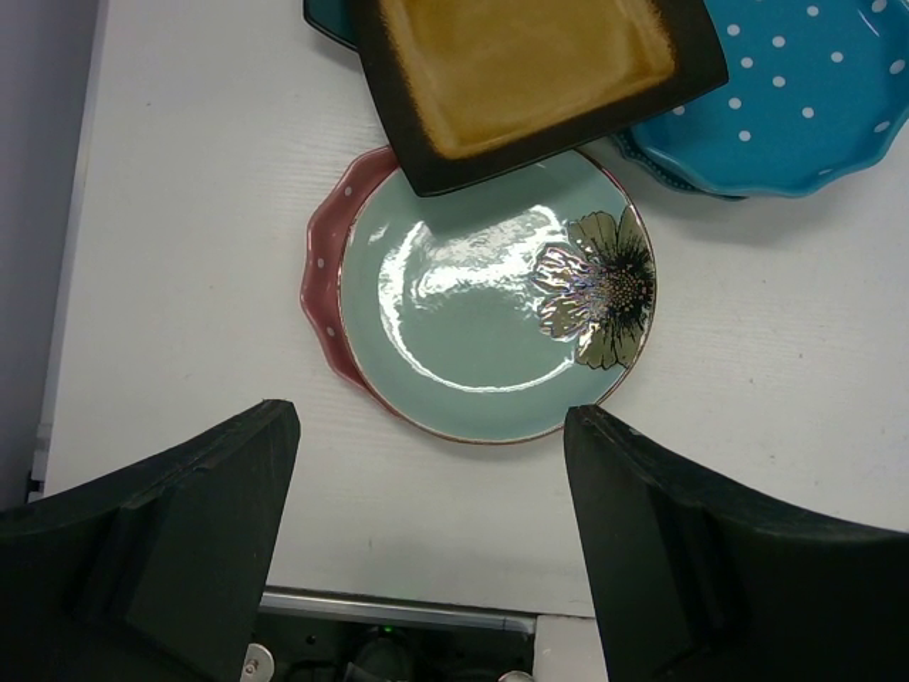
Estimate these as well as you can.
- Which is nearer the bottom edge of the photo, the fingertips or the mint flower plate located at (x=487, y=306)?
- The fingertips are closer to the bottom edge than the mint flower plate located at (x=487, y=306).
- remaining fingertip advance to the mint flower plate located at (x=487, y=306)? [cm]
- 16.6 centimeters more.
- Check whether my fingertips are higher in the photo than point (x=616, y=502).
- Yes.
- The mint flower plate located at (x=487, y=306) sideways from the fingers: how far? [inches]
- Estimate: 1.1 inches to the right.
